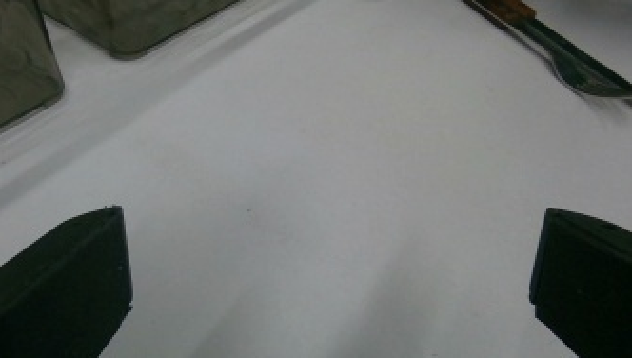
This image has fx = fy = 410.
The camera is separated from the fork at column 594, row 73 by 26.2 cm.
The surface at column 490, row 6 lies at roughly 29.5 cm from the camera.
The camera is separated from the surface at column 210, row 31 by 22.7 cm.
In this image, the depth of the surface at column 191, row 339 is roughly 12.1 cm.
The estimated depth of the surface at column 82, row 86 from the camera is 18.1 cm.
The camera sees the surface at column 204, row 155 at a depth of 16.9 cm.
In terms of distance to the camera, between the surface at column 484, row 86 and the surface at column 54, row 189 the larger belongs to the surface at column 484, row 86.
